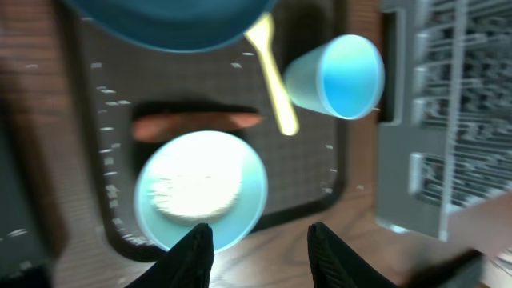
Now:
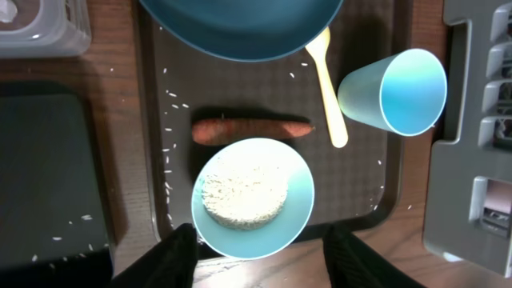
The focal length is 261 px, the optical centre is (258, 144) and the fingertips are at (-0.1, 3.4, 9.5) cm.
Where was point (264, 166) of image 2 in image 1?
[213, 159]
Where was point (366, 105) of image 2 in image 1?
[309, 91]
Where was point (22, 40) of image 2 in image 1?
out of view
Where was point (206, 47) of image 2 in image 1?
[140, 38]
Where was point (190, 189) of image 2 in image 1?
[132, 189]
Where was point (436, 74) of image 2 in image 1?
[370, 58]
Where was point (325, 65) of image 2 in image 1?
[269, 54]
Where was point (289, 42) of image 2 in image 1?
[228, 29]
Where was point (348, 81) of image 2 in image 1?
[292, 69]
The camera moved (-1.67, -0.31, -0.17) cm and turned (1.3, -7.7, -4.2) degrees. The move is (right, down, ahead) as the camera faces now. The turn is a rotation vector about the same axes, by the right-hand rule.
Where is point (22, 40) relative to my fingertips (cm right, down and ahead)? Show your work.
Match in image 1: out of view, so can't triangulate
Estimated depth ≈ 14.3 cm
Right of the camera ≈ -13.1 cm
Down from the camera ≈ -5.8 cm
Offset = (right, down, depth) − fingertips = (-13.1, -5.8, 14.3) − (-0.1, 3.4, 9.5) = (-13.0, -9.2, 4.8) cm
Between the fingers? no
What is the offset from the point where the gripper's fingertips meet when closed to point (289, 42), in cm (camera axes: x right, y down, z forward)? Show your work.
Match in image 1: (228, 29)
Lens distortion: small
Corrected for the turn = (228, 29) rotated by (-1.3, 7.7, 4.2) degrees = (271, 36)
Shift in x = 271 − 289 = -18 px
Pixels from centre = 271 − 258 = 13 px
Depth = (focal length × move right − pixels from centre × move ahead) ÷ shift = (261 × (-1.67) − 13 × (-0.17)) ÷ (-18) = (-435.87 − (-2.21)) ÷ (-18) = -433.66 ÷ (-18) = 24.1 cm
Right of the camera = (x − centre x) × depth ÷ focal length = (289 − 258) × 24.1 ÷ 261 = 2.9 cm
Down from the camera = (y − centre y) × depth ÷ focal length = (42 − 144) × 24.1 ÷ 261 = -9.4 cm
Offset = (right, down, depth) − fingertips = (2.9, -9.4, 24.1) − (-0.1, 3.4, 9.5) = (3.0, -12.8, 14.6) cm
Between the fingers? no
